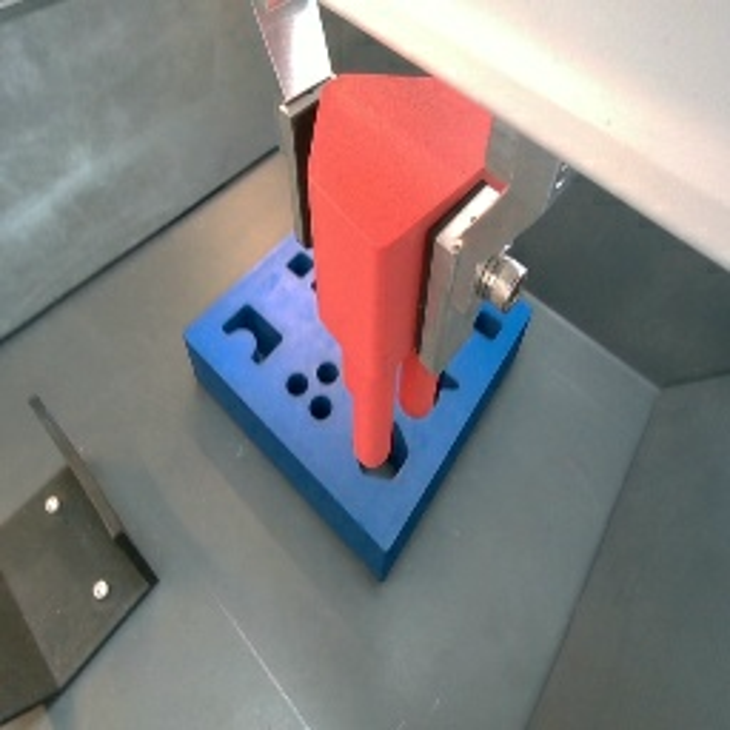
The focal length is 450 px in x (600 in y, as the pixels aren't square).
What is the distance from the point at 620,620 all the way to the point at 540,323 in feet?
0.780

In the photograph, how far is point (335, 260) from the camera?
0.120 metres

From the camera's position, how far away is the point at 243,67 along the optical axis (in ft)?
1.937

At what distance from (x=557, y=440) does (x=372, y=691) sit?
23.3cm

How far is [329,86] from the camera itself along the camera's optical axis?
0.127 metres

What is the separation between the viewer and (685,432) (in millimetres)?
378

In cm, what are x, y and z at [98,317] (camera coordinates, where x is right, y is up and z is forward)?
(-27.2, 3.7, 46.5)

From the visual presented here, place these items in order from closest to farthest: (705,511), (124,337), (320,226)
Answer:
(320,226), (705,511), (124,337)

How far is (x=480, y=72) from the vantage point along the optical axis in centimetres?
6.9

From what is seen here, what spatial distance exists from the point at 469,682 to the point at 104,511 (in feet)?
0.883

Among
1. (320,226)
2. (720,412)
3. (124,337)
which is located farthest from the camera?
(124,337)

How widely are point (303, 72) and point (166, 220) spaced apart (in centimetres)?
45.7

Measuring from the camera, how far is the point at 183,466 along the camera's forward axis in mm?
388

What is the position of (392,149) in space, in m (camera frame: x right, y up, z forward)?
(0.009, 0.043, 0.117)

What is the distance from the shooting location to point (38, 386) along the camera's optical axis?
422 mm

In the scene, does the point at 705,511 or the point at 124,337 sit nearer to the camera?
the point at 705,511

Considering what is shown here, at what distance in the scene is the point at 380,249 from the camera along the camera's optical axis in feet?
0.343

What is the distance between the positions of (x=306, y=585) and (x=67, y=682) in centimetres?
16.9

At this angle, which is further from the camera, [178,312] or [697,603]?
[178,312]

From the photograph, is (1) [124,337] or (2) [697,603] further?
(1) [124,337]

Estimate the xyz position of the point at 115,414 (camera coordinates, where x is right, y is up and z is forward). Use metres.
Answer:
(-0.223, -0.035, 0.410)

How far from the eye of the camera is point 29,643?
1.017 feet

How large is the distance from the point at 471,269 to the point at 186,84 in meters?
0.557
